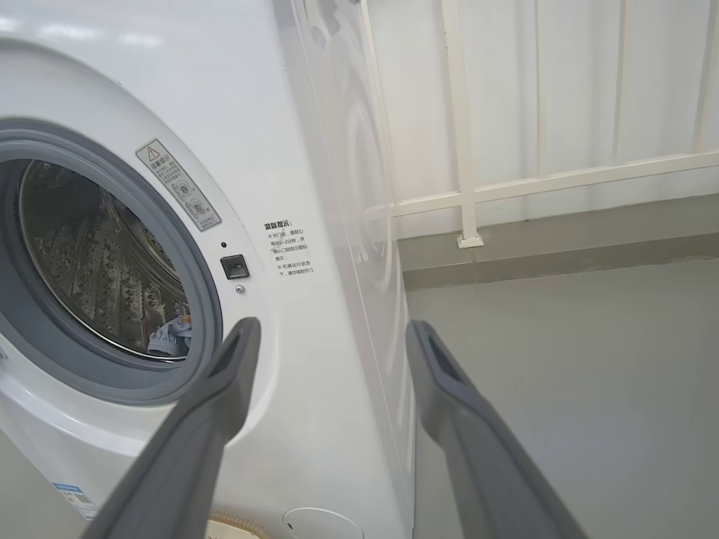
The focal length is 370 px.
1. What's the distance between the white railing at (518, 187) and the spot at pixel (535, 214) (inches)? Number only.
5.1
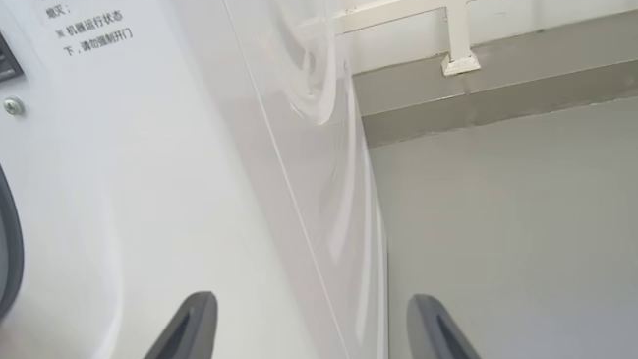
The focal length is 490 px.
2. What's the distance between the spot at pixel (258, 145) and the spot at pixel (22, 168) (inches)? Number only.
4.2
